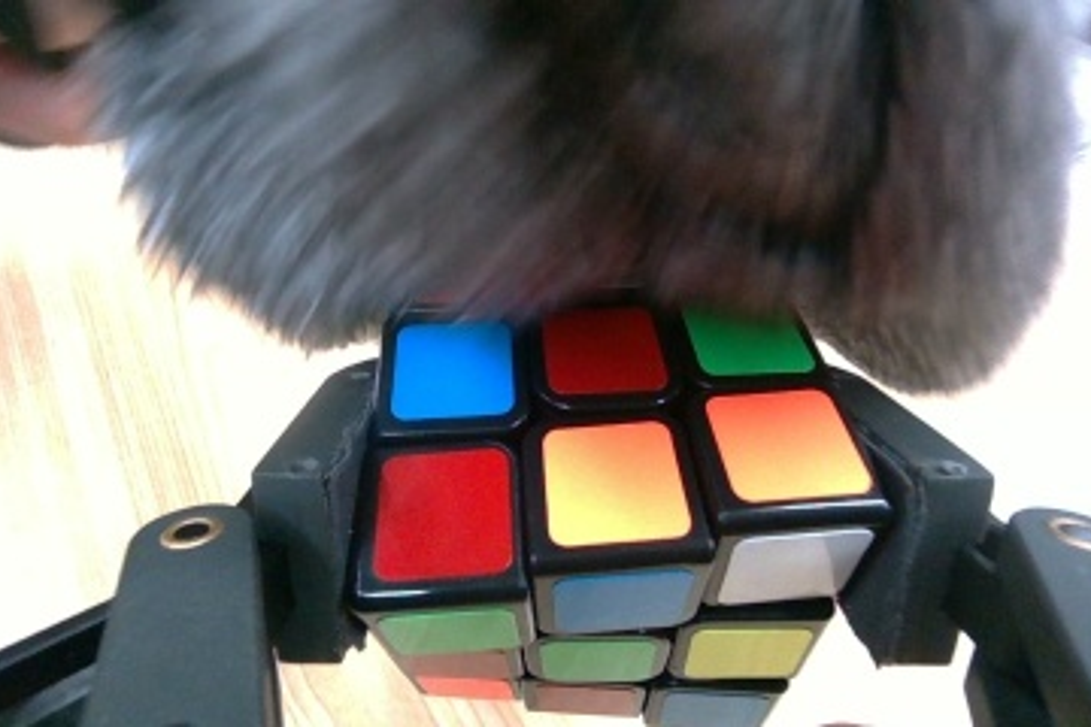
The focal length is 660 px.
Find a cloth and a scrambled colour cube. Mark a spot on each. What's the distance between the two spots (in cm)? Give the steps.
Cloth: at (577, 149), depth ≈ 8.1 cm
Scrambled colour cube: at (607, 486), depth ≈ 7.4 cm
Difference across the image ≈ 4.0 cm
Depth difference = 8.1 - 7.4 = 0.7 cm
Straight-line distance = sqrt(difference across the image^2 + depth difference^2) = sqrt(4.0^2 + 0.7^2) = 4.1 cm
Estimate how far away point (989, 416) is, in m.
0.244
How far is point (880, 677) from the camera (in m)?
0.176
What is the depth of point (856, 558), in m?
0.074
